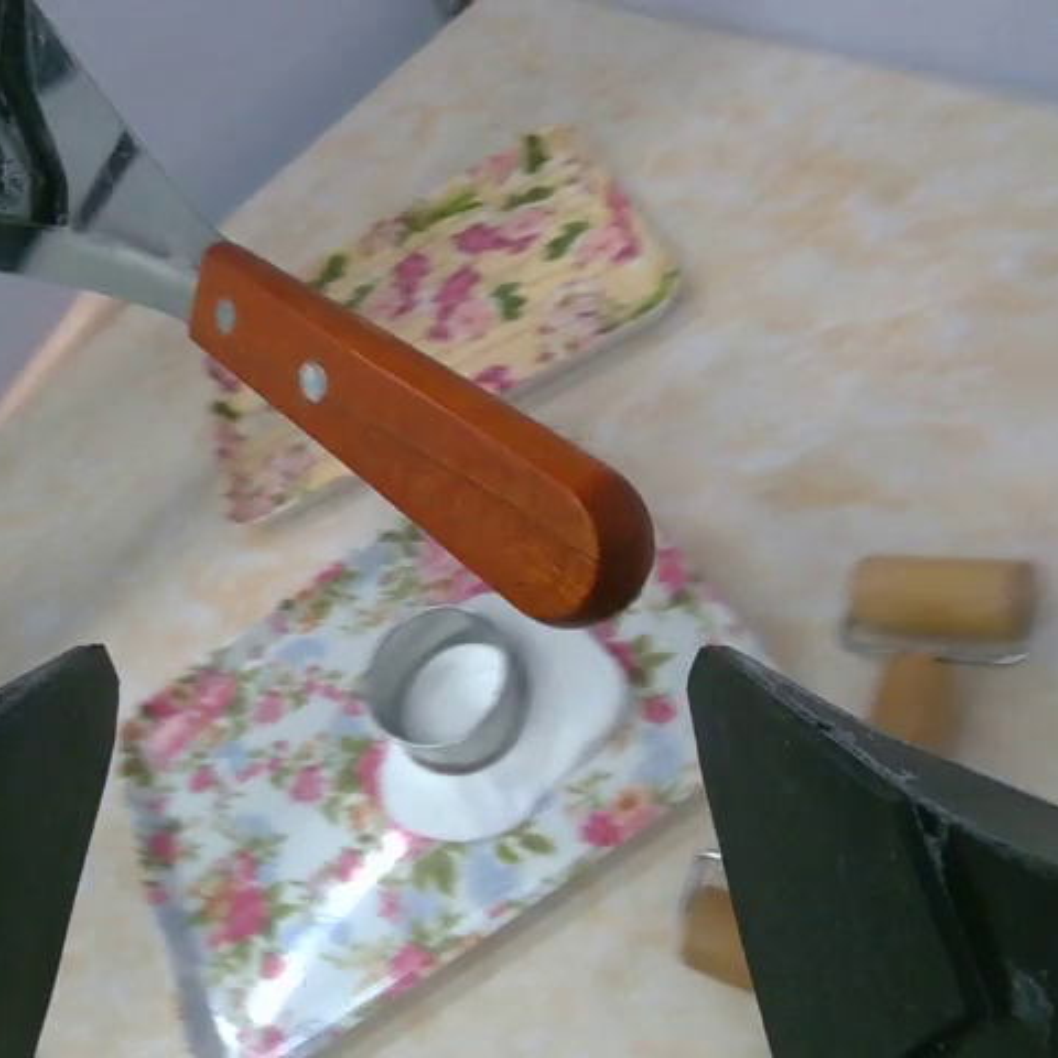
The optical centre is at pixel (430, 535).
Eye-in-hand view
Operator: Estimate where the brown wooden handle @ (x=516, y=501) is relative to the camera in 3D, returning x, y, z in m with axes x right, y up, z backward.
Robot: (0.013, 0.005, -0.146)
